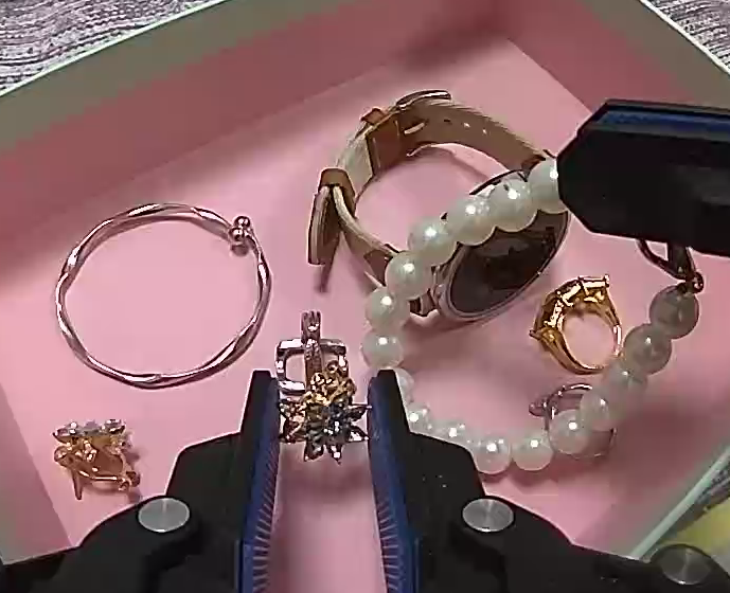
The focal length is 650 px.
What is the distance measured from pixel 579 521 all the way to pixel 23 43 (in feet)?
0.754

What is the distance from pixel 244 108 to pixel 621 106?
0.109 meters

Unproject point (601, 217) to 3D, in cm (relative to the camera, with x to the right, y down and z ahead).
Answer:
(3.9, -1.2, 10.3)

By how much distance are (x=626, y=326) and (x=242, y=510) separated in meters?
0.120

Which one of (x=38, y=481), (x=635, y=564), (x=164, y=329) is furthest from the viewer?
(x=164, y=329)

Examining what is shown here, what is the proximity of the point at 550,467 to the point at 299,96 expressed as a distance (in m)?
0.123

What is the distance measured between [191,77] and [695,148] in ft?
0.397

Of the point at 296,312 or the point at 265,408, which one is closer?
the point at 265,408

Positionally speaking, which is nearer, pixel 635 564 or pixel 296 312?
pixel 635 564

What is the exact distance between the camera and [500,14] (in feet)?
0.680

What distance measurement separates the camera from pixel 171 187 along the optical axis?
0.171 metres

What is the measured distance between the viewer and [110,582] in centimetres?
6.7

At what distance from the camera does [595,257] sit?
0.175 m

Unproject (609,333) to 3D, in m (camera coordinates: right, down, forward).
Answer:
(0.065, 0.011, 0.164)

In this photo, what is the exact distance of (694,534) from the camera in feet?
0.457

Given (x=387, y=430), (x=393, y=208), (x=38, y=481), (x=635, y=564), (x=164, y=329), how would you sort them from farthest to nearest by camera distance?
1. (x=393, y=208)
2. (x=164, y=329)
3. (x=38, y=481)
4. (x=387, y=430)
5. (x=635, y=564)

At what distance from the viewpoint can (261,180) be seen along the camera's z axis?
17.7 centimetres

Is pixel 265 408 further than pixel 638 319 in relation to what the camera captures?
No

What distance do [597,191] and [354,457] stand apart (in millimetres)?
80

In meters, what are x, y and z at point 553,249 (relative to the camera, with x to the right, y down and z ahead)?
(0.047, -0.011, 0.158)

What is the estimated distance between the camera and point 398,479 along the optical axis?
93 mm

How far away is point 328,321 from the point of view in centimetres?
16.0

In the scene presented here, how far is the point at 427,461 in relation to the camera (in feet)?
0.317
